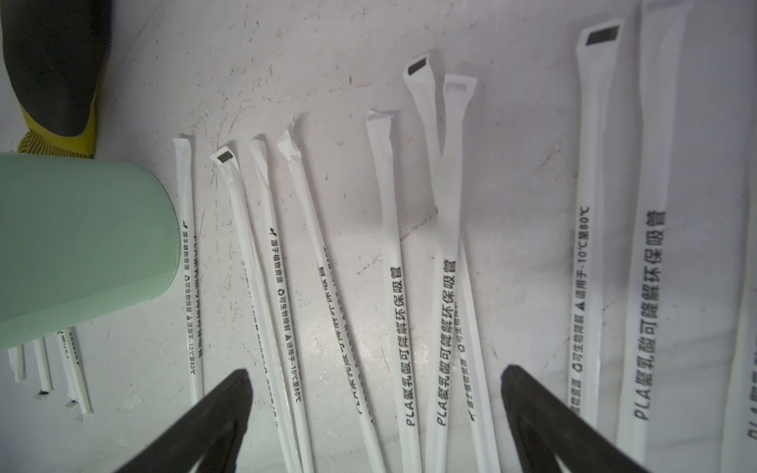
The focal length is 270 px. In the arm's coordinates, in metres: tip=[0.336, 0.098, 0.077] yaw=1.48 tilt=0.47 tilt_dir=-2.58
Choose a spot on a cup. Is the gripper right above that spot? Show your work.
Cup: at (82, 246)
Where the gripper would land: (405, 317)
Error right in the image ≈ -0.174 m
Error up in the image ≈ 0.036 m
Image right, in the arm's axes = (cos(yaw), sin(yaw)) = (cos(1.48), sin(1.48)) = (0.091, 0.996)
Image up, in the arm's axes = (-sin(yaw), cos(yaw)) = (-0.996, 0.091)
Move = error right · image right + error up · image up = -0.174 · (0.091, 0.996) + 0.036 · (-0.996, 0.091) = (-0.052, -0.170) m
Goal = tip + move = (0.336, 0.098) + (-0.052, -0.170) = (0.284, -0.072) m
Length of the move = √((-0.052)² + (-0.170)²) = 0.178 m
Lined up (within 0.02 m)? 0.178 ≥ 0.02, so no
